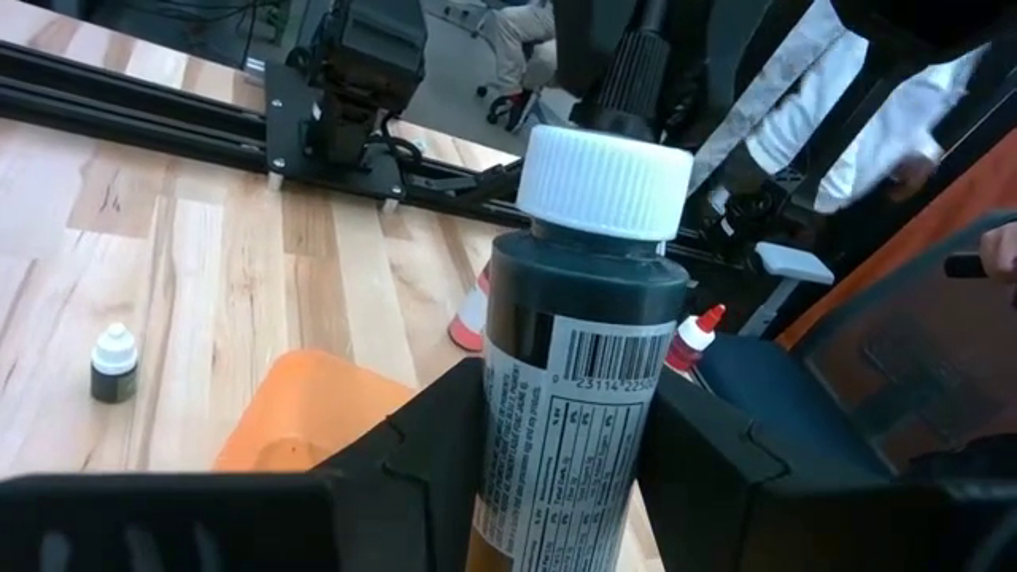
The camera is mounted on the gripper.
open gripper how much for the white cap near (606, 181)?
15mm

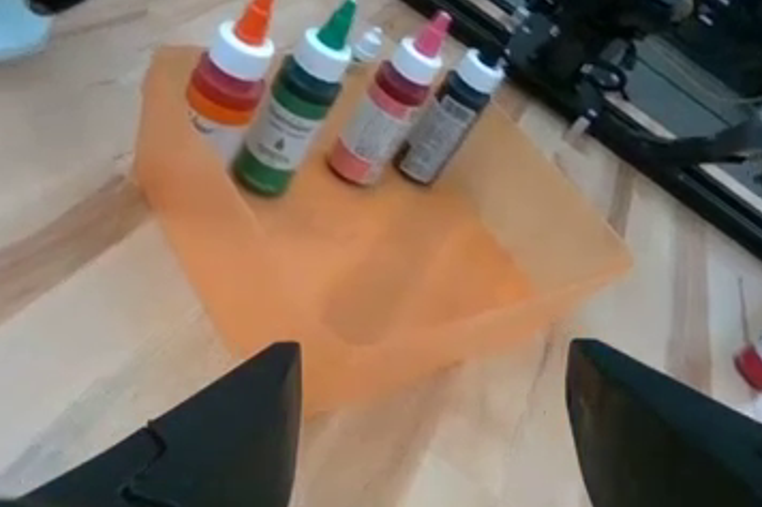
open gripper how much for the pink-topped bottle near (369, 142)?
31mm

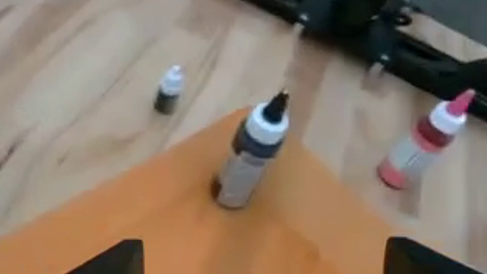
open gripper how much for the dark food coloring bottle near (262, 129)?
32mm

